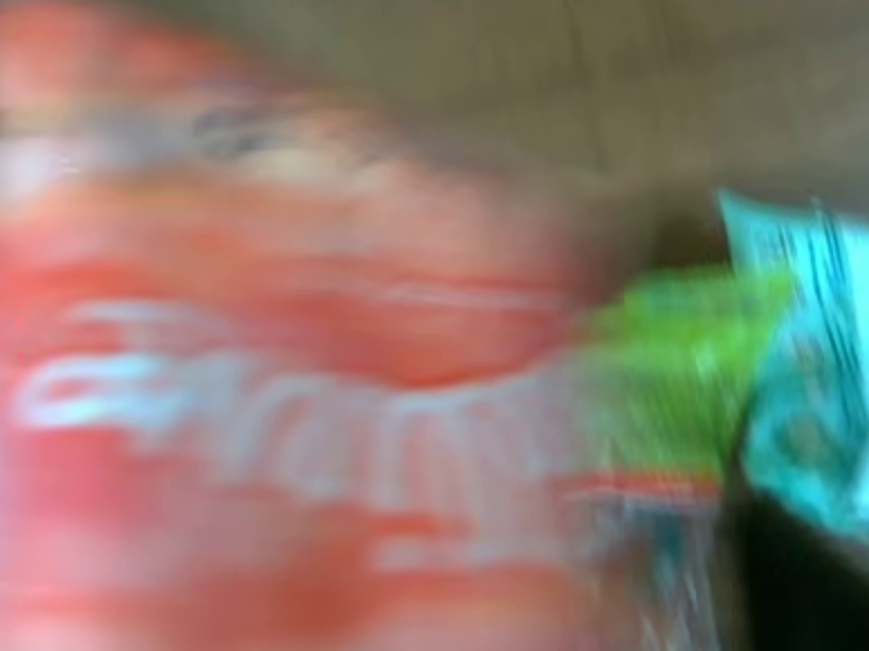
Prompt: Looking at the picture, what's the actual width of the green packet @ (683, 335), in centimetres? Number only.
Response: 5.2

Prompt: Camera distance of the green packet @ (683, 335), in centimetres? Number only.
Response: 23.3

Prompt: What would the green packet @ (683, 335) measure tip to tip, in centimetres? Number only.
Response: 7.7

